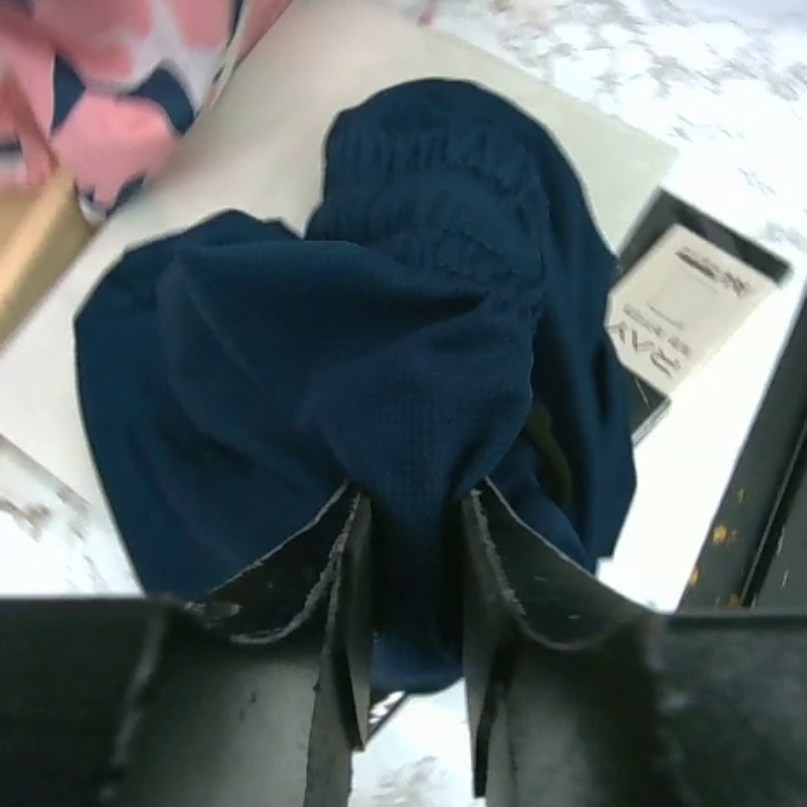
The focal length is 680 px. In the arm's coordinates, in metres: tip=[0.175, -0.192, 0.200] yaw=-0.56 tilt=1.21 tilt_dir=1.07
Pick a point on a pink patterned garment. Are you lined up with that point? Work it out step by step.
Pink patterned garment: at (18, 71)
Where the gripper would land if it went straight down: (418, 480)
Gap right in the image ~ -0.211 m
Gap up in the image ~ 0.223 m
Image right, in the arm's axes = (cos(yaw), sin(yaw)) = (cos(-0.56), sin(-0.56)) = (0.847, -0.531)
Image up, in the arm's axes = (-sin(yaw), cos(yaw)) = (0.531, 0.847)
Move = gap right * image right + gap up * image up = -0.211 * (0.847, -0.531) + 0.223 * (0.531, 0.847) = (-0.060, 0.301) m
New position = tip + move = (0.175, -0.192) + (-0.060, 0.301) = (0.115, 0.109) m
Distance to move = sqrt((-0.060)**2 + 0.301**2) = 0.307 m
Lined up (within 0.02 m)? 0.307 >= 0.02, so no
